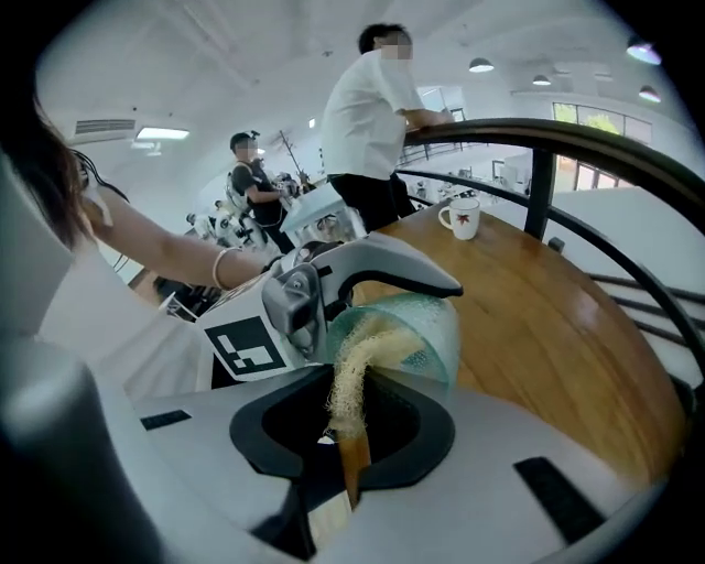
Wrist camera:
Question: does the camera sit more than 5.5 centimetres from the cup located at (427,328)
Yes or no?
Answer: Yes.

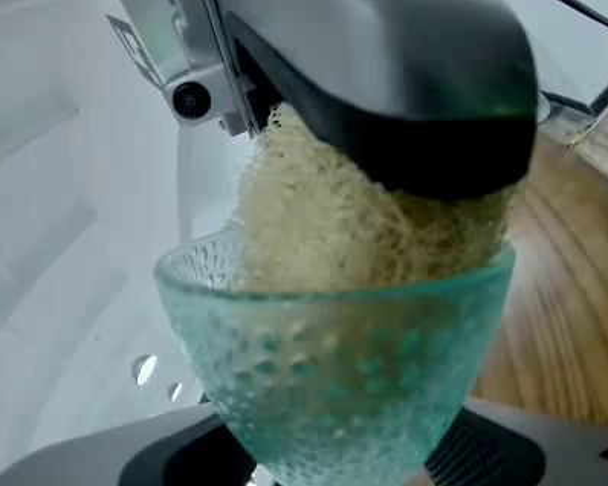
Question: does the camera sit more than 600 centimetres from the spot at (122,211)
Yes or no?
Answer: No.

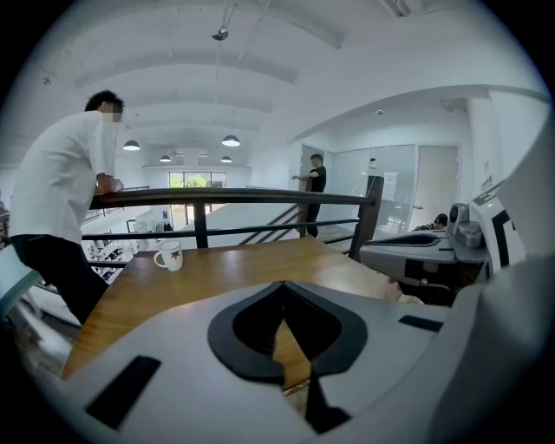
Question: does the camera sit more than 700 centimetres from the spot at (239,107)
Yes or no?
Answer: No.

